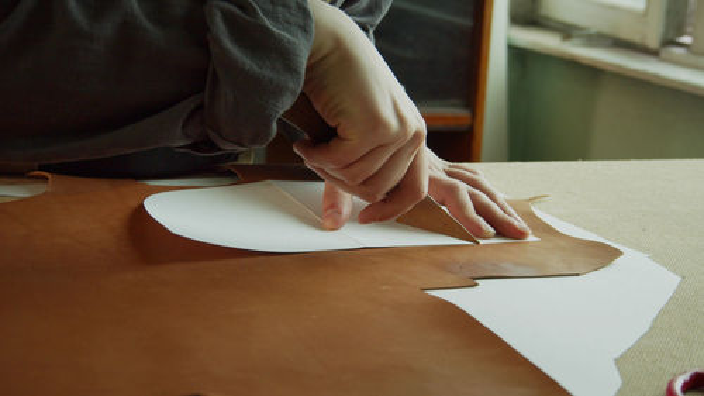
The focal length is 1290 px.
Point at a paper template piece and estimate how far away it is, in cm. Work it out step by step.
Position in the image: (276, 220)
Edges: (144, 203), (530, 240)
Span in the image = sqrt((530 - 144)**2 + (240 - 203)**2) = 388 px
Physical span ~ 30.0 cm
Depth = focal length * physical span / span in the image = 1290 * 30.0 / 388 = 99.7 cm
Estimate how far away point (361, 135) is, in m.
0.91
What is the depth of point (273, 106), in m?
0.89
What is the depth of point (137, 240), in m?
0.93
